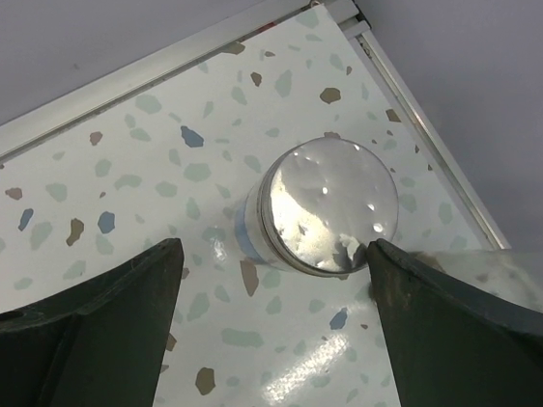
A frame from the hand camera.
camera-to-point at (206, 144) distance - 300 mm.
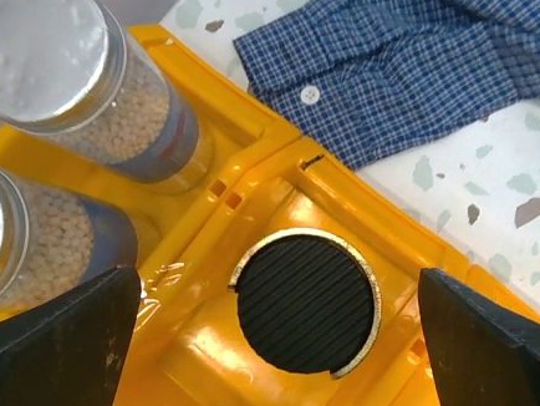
camera-to-point at (163, 400) distance - 276 mm.
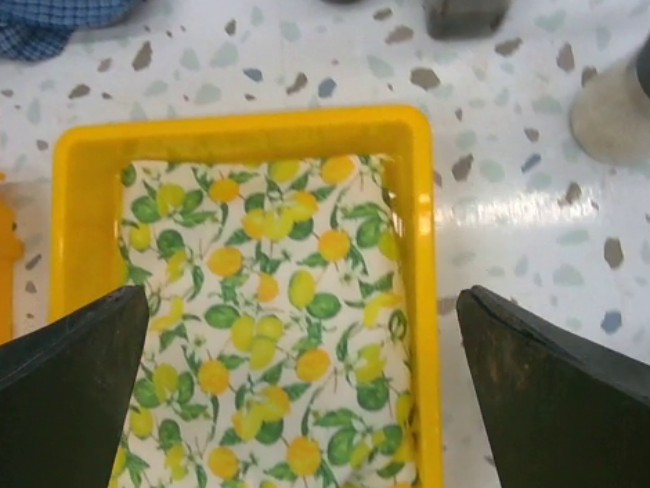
camera-to-point at (129, 304) distance - 137 mm.
